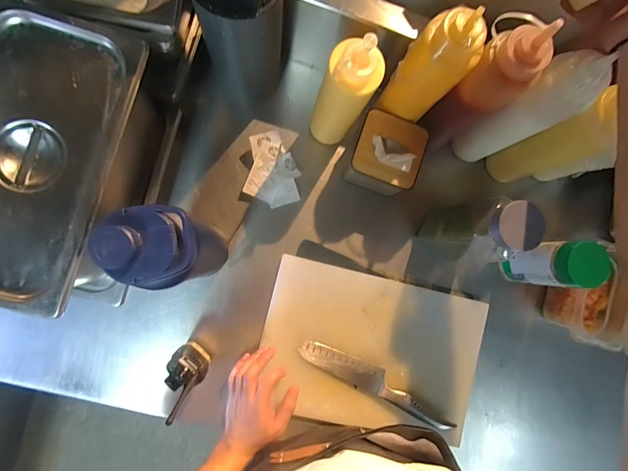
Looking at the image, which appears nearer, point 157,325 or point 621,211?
point 621,211

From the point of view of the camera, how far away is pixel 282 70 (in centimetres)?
62.4

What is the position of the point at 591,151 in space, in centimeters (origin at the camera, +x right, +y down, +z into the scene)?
(41.6, -12.5, 49.9)

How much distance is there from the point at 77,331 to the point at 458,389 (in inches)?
26.10

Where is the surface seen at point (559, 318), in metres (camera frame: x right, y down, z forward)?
(0.436, 0.147, 0.593)

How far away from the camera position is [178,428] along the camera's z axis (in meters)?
1.446

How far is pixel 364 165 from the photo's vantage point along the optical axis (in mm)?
533

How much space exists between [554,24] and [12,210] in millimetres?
612

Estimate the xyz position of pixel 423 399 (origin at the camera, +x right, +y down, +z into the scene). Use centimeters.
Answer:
(19.6, 29.3, 59.7)

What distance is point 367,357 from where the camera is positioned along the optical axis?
0.587 meters

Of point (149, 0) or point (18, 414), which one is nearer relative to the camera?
point (149, 0)

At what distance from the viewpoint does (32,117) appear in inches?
14.24

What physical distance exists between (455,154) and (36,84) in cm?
63.4

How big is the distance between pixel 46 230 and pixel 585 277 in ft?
2.275

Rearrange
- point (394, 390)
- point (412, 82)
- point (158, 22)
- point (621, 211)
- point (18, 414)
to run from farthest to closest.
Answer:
point (18, 414)
point (394, 390)
point (412, 82)
point (158, 22)
point (621, 211)

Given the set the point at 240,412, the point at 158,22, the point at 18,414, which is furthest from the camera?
the point at 18,414

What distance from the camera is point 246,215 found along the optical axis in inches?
23.13

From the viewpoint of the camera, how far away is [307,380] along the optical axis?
22.49 inches

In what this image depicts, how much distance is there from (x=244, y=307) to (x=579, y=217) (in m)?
0.705

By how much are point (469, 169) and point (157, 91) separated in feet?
1.898

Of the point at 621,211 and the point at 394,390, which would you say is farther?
the point at 394,390

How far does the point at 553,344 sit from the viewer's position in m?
0.626

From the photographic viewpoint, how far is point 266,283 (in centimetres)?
57.9
